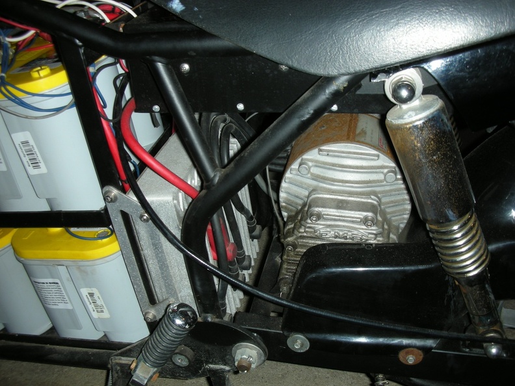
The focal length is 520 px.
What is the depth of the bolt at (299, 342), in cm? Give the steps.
Endpoints: (286, 343), (309, 343)
Physical size: about 3.1 cm
Size in pixels = 309 - 286 = 23 px
Distance from the camera = focal length * physical size / size in pixels = 520 * 3.1 / 23 = 70.1 cm
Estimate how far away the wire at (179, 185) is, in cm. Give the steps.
Endpoints: (122, 111), (228, 260)
Physical size: about 23.9 cm
Size in pixels = sqrt((228 - 122)^2 + (260 - 111)^2) = 183 px
Distance from the camera = focal length * physical size / size in pixels = 520 * 23.9 / 183 = 67.9 cm
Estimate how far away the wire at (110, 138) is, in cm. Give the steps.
Endpoints: (94, 86), (126, 192)
Physical size: about 12.8 cm
Size in pixels = sqrt((126 - 94)^2 + (192 - 86)^2) = 111 px
Distance from the camera = focal length * physical size / size in pixels = 520 * 12.8 / 111 = 60.0 cm
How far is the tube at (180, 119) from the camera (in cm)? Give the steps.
Endpoints: (156, 58), (212, 181)
Physical size: about 15.2 cm
Size in pixels = sqrt((212 - 156)^2 + (181 - 58)^2) = 135 px
Distance from the camera = focal length * physical size / size in pixels = 520 * 15.2 / 135 = 58.5 cm
